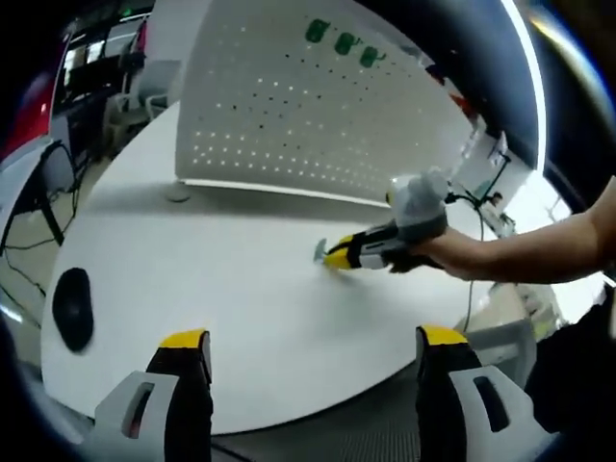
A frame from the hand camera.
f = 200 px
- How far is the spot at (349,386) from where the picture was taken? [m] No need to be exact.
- 0.19 meters.
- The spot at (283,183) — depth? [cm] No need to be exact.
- 40 centimeters.
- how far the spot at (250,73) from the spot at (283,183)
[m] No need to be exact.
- 0.23 meters.
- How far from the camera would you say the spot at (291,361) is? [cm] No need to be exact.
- 19 centimeters.
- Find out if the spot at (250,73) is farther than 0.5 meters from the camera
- No.
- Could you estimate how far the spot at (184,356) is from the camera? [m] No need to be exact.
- 0.07 meters.
